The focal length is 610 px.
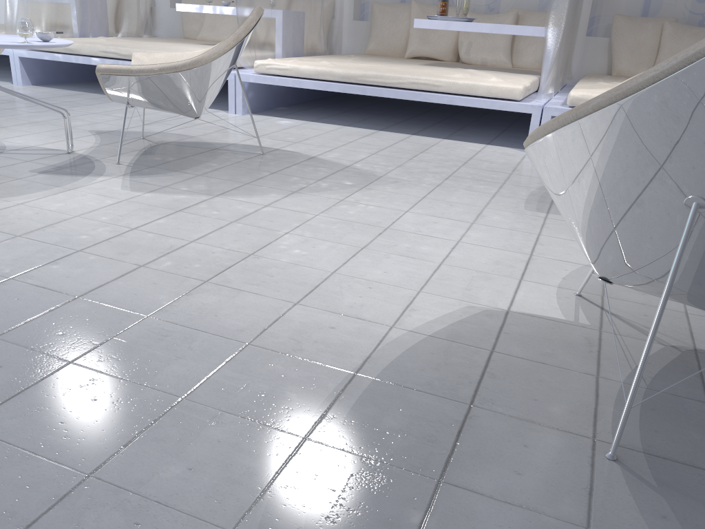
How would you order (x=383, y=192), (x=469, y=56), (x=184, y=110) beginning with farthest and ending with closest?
(x=469, y=56)
(x=184, y=110)
(x=383, y=192)

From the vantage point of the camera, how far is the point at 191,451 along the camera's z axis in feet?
3.57

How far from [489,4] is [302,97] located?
78.6 inches

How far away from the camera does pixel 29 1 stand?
17.4 ft

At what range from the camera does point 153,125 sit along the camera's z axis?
3988 millimetres

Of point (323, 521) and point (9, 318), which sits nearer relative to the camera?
point (323, 521)

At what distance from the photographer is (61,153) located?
3109 millimetres

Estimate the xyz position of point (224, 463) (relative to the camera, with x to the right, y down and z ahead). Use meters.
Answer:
(-0.22, 0.35, 1.06)

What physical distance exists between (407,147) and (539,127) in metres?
2.57

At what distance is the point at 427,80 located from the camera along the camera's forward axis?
400cm

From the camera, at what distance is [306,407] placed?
4.03ft

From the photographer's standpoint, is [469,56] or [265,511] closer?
[265,511]

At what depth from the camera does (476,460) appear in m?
1.11

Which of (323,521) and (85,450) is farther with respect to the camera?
(85,450)

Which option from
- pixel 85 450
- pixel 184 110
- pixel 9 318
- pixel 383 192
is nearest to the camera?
pixel 85 450

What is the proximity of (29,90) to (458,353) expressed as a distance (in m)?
4.96

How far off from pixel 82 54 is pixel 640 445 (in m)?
5.15

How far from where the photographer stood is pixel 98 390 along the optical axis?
124 centimetres

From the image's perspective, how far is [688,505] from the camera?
1038 mm

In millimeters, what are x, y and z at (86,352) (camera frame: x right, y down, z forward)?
(-597, 197, 1371)

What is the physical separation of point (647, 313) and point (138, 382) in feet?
4.53

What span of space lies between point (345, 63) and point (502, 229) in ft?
8.97

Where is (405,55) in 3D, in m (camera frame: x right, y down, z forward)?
(0.50, -1.95, 5.70)
